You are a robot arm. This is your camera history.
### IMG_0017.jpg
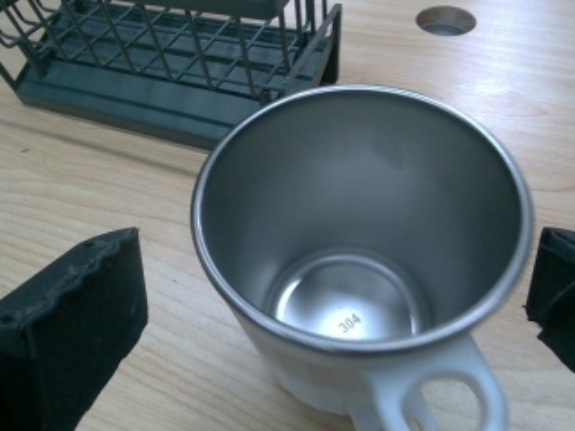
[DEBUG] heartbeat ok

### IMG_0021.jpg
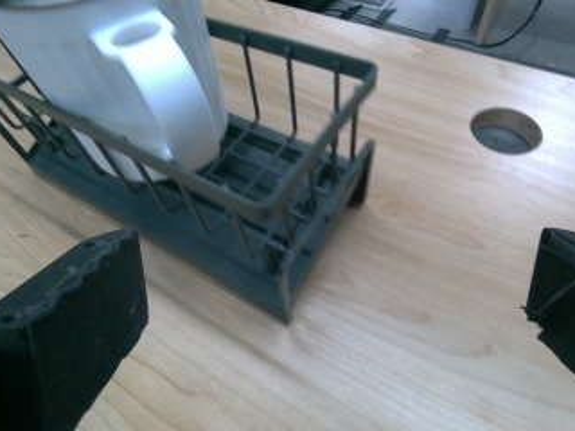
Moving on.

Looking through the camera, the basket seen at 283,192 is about 5.2 inches away.
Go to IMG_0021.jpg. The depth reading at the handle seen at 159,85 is 5.3 inches.
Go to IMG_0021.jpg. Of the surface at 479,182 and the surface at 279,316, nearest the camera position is the surface at 279,316.
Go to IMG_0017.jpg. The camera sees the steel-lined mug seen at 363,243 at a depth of 5.7 inches.
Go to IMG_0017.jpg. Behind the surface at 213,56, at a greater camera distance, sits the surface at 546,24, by 1.9 inches.
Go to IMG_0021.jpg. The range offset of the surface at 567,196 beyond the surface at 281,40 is 1.9 inches.
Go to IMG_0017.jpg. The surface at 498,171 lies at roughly 4.0 inches from the camera.
